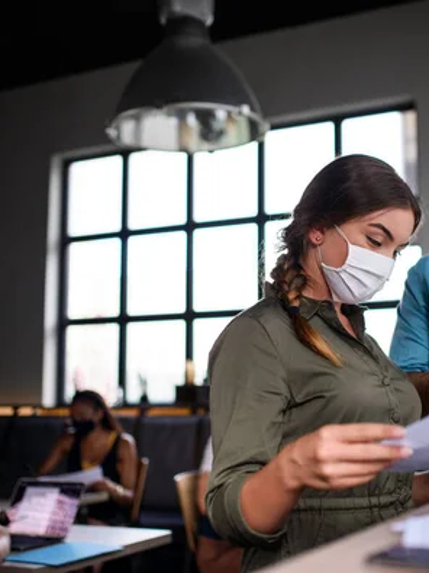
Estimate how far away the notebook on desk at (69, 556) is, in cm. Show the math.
Opposite edges: (6, 561), (119, 547)
Physical size: about 36.2 cm
Size in pixels = sqrt((119 - 6)^2 + (561 - 547)^2) = 114 px
Focal length: about 810 px
Distance from the camera = focal length * physical size / size in pixels = 810 * 36.2 / 114 = 257.2 cm
